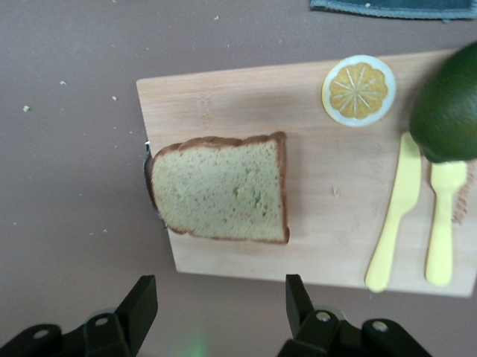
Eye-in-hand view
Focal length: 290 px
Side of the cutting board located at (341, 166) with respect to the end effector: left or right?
right
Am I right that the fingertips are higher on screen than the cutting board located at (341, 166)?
no
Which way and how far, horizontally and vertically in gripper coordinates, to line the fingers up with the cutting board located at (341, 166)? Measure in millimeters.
right 107 / up 59
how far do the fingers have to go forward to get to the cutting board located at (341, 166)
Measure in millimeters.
114
